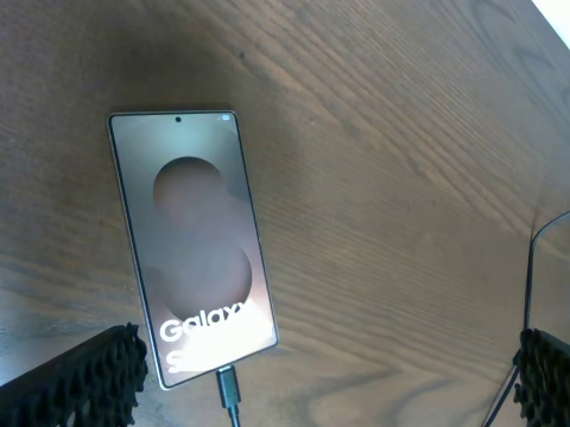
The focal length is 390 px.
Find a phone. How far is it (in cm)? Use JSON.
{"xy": [177, 148], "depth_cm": 23.3}
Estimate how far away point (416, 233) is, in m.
0.37
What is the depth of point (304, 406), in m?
0.28
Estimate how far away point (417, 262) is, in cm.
36.7
